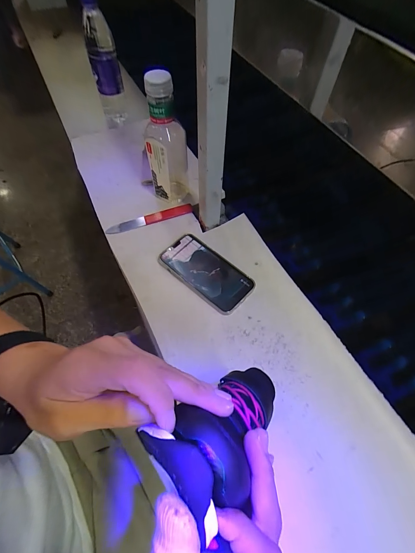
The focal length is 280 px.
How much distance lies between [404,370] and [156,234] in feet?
1.63

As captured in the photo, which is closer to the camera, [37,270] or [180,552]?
[180,552]

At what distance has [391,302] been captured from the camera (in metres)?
0.53

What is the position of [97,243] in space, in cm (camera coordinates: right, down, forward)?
(-55.3, -15.8, 143.6)

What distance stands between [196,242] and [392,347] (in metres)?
0.40

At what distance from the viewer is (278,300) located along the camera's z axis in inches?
17.98

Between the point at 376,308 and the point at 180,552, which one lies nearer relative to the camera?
the point at 180,552

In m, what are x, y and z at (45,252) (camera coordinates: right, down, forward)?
(-0.805, -0.113, 1.416)

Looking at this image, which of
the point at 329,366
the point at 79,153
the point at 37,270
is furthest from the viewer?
the point at 37,270

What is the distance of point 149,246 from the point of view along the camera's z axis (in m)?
0.51

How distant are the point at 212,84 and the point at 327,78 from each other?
0.18m

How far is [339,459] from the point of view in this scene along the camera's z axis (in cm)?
33.1

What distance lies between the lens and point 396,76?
588 millimetres

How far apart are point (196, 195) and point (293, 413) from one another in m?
0.44

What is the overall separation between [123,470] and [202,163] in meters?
0.48

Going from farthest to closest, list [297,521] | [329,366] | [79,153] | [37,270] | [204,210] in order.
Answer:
[37,270], [79,153], [204,210], [329,366], [297,521]

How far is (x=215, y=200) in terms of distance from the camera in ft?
1.59

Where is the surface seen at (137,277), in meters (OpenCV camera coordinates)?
(-0.119, 0.004, 0.480)

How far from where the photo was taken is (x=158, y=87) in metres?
0.43

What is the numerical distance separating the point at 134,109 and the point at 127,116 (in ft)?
0.08

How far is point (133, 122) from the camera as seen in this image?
752 mm

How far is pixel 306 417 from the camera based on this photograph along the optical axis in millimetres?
356

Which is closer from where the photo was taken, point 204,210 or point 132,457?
point 132,457
